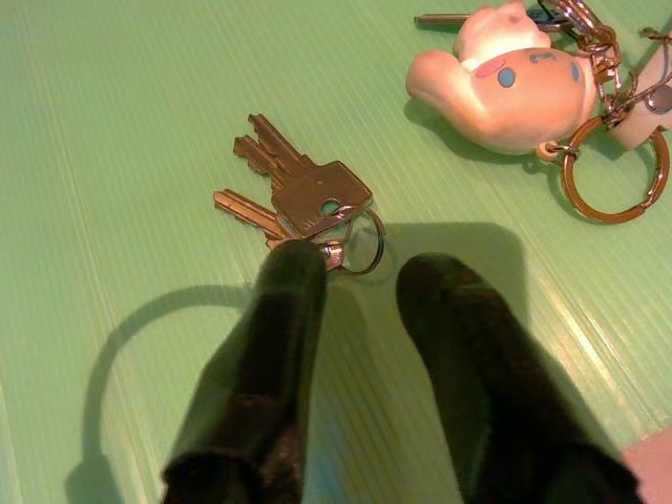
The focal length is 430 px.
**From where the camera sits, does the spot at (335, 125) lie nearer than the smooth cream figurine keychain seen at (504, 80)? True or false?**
false

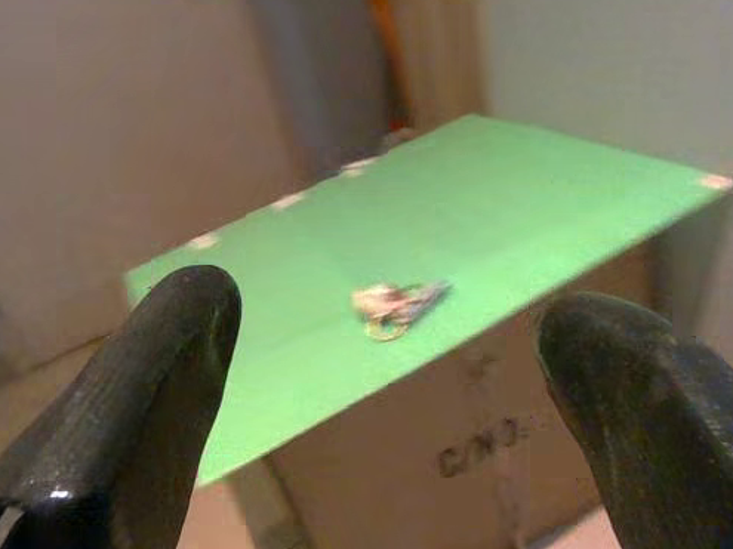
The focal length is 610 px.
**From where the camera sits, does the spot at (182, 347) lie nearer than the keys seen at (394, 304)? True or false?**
true

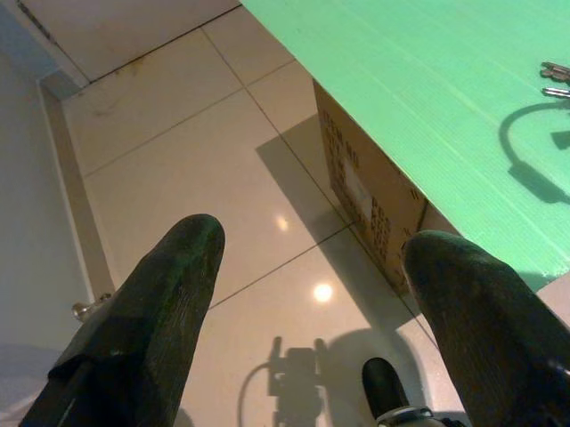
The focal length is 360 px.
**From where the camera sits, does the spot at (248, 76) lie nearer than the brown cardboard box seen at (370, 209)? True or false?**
false

